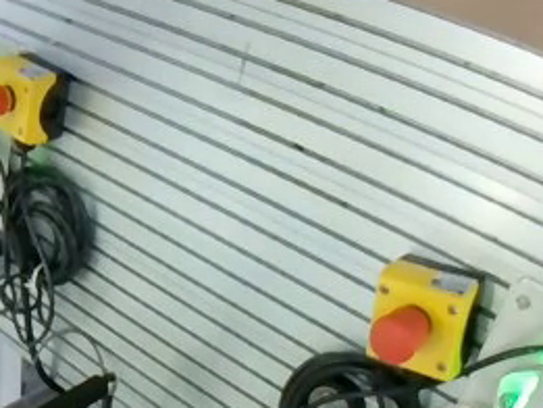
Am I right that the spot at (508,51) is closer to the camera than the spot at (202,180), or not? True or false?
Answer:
true
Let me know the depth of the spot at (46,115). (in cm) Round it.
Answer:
80 cm
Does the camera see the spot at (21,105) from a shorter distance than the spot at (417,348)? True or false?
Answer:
false
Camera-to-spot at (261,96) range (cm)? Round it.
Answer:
68 cm
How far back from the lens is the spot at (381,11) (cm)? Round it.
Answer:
60 cm
